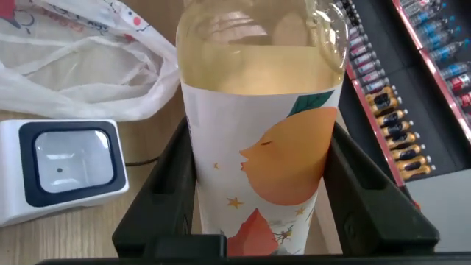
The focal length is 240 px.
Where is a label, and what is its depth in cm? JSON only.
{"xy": [262, 135], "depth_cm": 7.9}
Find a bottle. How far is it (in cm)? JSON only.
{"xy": [262, 54], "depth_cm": 7.1}
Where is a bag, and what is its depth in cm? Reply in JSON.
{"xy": [89, 66], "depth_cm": 36.3}
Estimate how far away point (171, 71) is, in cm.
43.5
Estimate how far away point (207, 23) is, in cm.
7.4
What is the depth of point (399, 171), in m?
1.721
